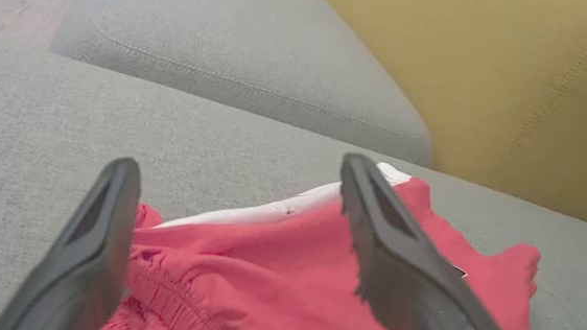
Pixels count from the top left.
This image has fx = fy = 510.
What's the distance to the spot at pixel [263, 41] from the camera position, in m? approximately 0.723m
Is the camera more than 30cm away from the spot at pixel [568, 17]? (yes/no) yes
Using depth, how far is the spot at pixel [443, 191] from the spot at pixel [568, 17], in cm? approximately 36.9cm
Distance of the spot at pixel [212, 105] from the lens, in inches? approximately 19.0in
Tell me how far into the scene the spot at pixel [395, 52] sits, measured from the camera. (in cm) approximately 104.0cm
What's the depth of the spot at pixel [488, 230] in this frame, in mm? approximately 482mm
